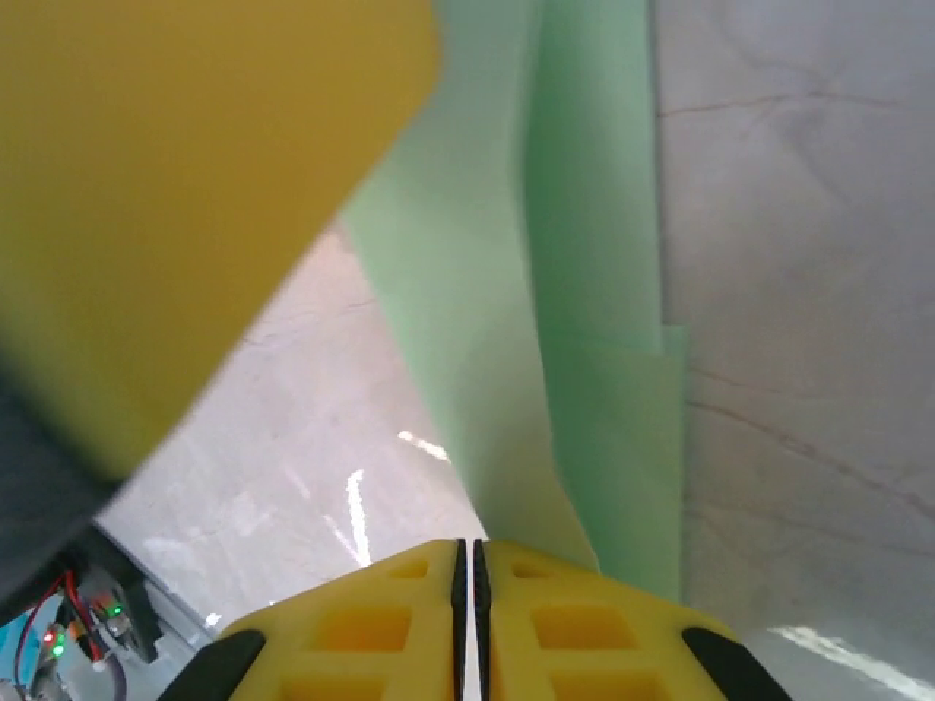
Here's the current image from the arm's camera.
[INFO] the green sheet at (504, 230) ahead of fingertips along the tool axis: 8 millimeters
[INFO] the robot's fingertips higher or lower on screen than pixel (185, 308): Lower
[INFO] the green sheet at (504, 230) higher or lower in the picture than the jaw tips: Higher
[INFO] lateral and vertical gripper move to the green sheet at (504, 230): Right 4 millimeters, then up 53 millimeters
